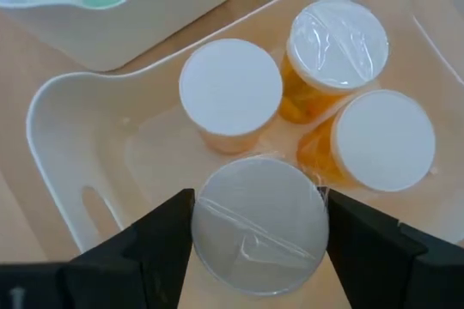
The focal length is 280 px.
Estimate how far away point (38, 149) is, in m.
0.101
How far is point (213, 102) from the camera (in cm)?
11.8
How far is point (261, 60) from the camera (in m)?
0.122
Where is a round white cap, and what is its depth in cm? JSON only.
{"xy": [230, 85], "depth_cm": 11.9}
